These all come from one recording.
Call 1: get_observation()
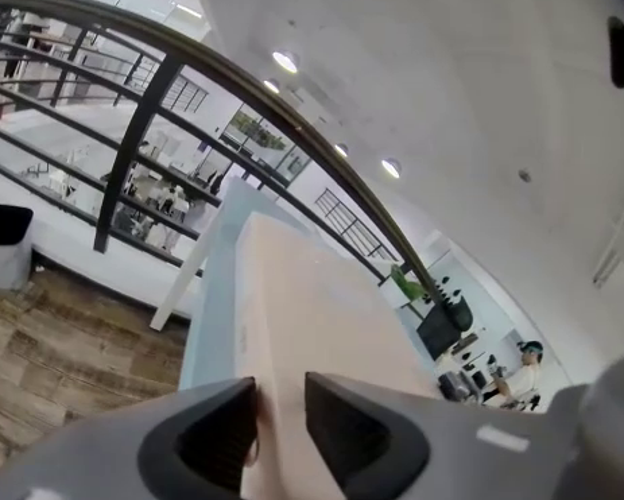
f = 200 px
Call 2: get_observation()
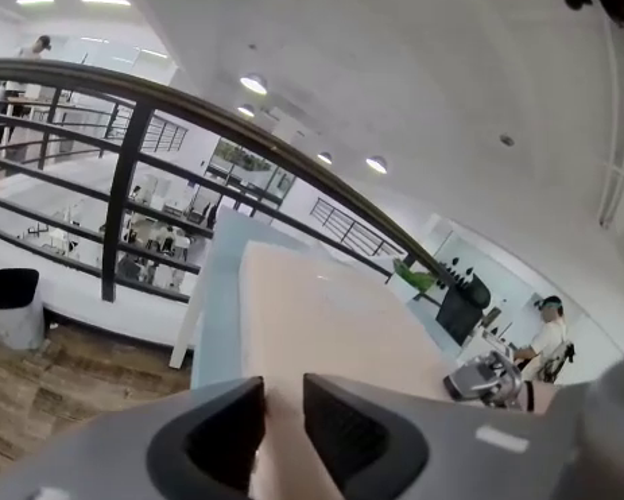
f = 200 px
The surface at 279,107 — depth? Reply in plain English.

15.7 ft from the camera.

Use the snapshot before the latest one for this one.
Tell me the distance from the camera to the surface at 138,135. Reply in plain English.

Its depth is about 1.5 ft.

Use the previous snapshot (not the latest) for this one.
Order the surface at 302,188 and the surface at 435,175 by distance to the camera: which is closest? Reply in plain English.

It's the surface at 435,175.

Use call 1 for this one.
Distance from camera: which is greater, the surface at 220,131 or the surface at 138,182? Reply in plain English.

Probably the surface at 220,131.

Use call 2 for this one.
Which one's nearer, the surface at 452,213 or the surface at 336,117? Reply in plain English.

The surface at 452,213, I think.

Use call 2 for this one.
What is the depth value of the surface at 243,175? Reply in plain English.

Depth: 20.8 ft.

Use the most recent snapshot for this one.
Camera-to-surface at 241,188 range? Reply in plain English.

I'd say 21.3 ft.

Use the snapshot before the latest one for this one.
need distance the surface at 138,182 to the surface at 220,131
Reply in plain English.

I'd say 9.1 ft.

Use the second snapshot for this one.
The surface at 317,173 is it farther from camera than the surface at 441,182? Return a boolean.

False

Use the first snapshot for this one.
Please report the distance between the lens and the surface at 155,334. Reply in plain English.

Its depth is about 2.1 ft.

